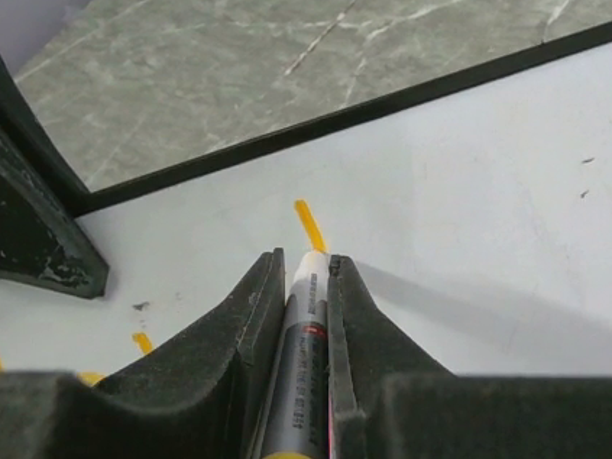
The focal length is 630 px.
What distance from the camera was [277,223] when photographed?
7.79 inches

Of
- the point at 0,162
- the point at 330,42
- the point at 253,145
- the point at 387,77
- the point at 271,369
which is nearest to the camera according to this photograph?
the point at 271,369

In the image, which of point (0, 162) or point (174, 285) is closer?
point (0, 162)

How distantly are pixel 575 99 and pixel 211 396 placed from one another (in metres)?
0.15

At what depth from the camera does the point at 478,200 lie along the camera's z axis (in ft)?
0.62

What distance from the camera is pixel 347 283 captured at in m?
0.12

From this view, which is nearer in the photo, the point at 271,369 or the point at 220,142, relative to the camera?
the point at 271,369

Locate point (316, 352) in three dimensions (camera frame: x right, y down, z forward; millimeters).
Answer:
(2, 21, 108)

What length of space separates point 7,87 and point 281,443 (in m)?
0.16

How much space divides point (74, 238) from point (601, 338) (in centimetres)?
16.3

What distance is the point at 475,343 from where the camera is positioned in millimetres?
195

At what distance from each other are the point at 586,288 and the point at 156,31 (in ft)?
1.71

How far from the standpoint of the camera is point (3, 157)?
183mm

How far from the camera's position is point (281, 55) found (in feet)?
1.76

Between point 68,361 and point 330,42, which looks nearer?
point 68,361

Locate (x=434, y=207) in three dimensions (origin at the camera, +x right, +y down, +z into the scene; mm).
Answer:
(39, -7, 191)

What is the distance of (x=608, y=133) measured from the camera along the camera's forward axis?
180 mm

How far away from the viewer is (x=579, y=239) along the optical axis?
0.610 ft

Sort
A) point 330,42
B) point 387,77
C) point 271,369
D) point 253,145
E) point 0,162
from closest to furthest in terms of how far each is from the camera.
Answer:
1. point 271,369
2. point 0,162
3. point 253,145
4. point 387,77
5. point 330,42

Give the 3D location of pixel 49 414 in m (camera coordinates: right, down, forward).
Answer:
(-0.014, 0.010, 0.035)

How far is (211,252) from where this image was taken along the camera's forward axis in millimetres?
202

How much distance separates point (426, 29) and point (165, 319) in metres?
0.38

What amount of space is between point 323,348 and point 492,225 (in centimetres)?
9.8
